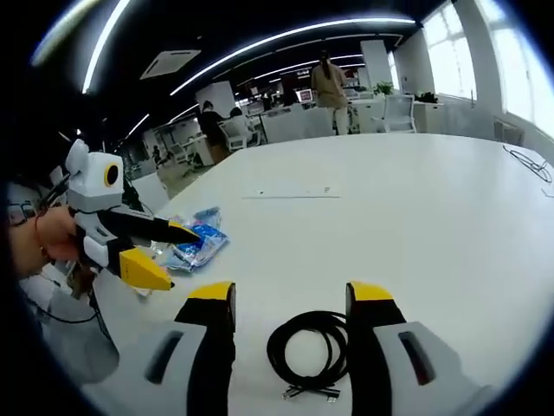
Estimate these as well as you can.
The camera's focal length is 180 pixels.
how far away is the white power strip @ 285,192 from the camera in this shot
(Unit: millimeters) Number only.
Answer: 522
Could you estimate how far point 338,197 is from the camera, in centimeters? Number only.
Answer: 44.0
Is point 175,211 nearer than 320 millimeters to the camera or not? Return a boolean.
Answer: false
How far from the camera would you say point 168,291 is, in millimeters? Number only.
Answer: 294
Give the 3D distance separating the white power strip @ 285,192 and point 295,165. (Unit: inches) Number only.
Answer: 7.7
